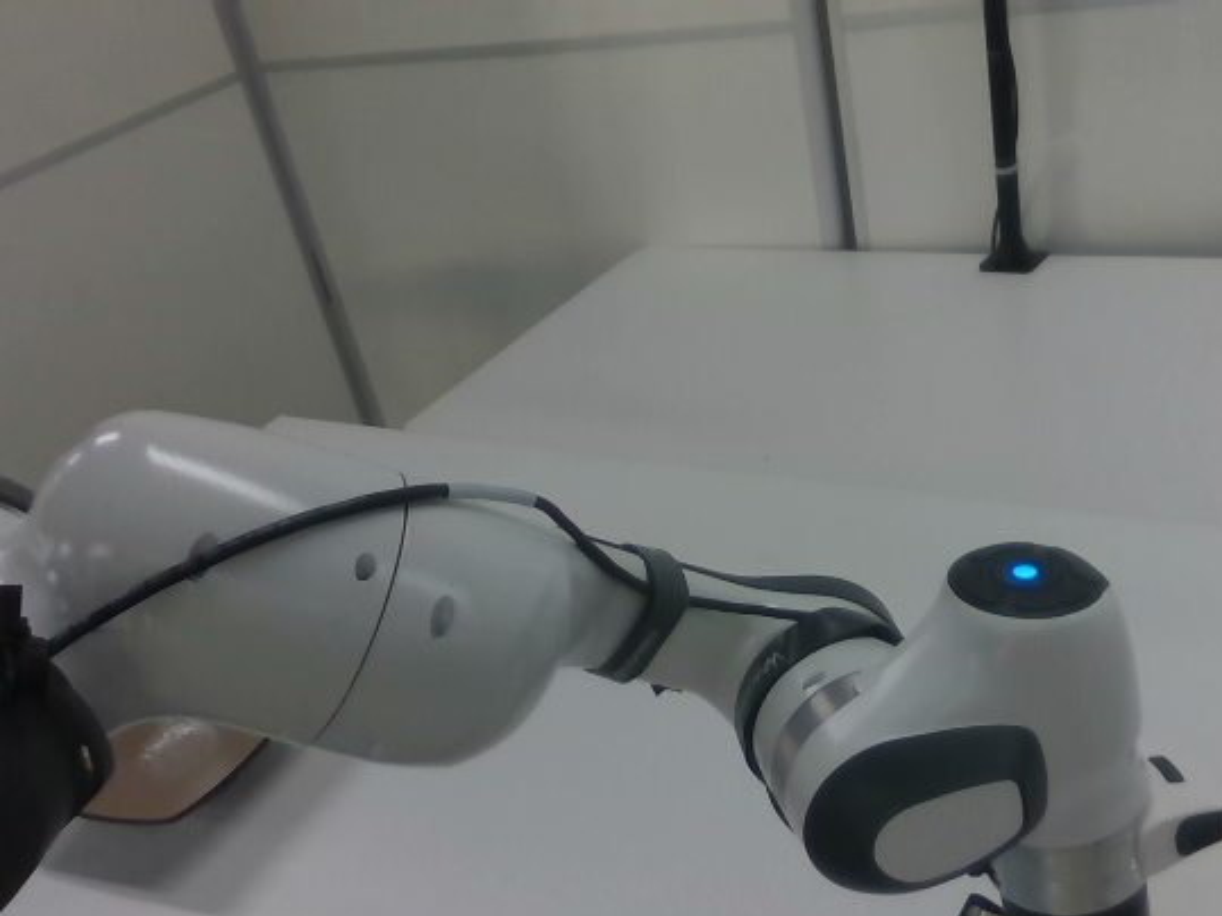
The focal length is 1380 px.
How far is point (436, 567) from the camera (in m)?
0.490
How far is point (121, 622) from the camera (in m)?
0.453
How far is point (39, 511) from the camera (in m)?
0.467
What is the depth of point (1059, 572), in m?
0.612
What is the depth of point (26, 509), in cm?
53.7
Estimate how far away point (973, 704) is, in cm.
59.8
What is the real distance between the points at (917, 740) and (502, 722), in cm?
18.4
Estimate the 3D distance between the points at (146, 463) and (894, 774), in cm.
32.1
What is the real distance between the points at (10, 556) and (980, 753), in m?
0.385
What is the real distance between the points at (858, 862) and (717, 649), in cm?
13.1
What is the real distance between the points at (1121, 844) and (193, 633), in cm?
42.8
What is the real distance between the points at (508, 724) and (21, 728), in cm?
16.9
